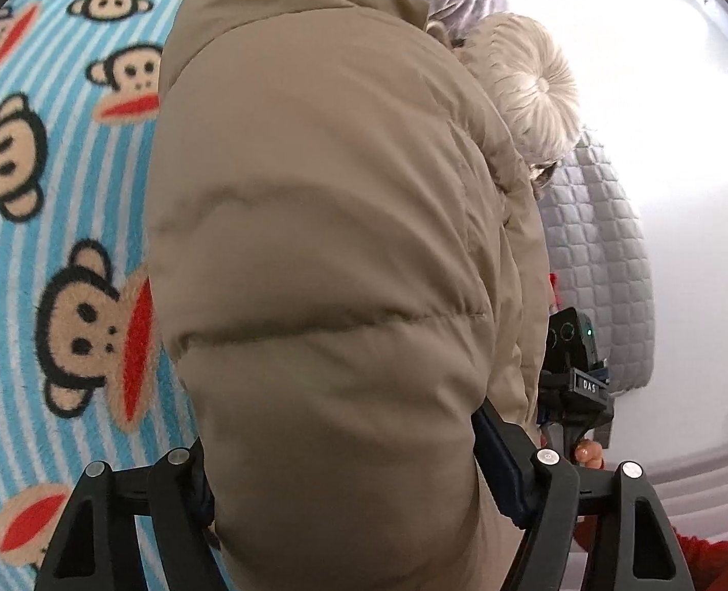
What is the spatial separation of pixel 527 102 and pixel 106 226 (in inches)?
25.88

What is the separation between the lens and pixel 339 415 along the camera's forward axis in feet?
0.204

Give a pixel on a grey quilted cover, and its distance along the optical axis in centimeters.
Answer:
[596,246], 88.7 centimeters

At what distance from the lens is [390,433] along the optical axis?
0.066m

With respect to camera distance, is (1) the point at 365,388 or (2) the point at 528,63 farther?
(2) the point at 528,63

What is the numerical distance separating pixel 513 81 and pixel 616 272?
2.722 feet

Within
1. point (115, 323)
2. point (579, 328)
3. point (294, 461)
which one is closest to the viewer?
point (294, 461)

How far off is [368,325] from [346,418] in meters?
0.020

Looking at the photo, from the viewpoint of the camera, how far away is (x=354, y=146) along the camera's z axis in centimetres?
6.9

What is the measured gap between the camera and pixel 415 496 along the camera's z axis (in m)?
0.068

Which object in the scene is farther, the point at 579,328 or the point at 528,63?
the point at 528,63

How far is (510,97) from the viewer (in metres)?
0.455

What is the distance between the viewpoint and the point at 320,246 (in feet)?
0.209

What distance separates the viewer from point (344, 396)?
63 mm

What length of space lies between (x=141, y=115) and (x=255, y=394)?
0.181 meters

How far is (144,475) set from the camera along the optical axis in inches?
2.56

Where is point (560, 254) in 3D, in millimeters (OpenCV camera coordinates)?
(663, -145, 916)

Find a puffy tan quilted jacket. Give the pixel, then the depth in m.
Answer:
[320,267], 0.063 m

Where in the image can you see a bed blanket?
[29,216]

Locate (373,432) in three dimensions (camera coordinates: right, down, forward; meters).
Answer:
(0.002, 0.030, 0.064)
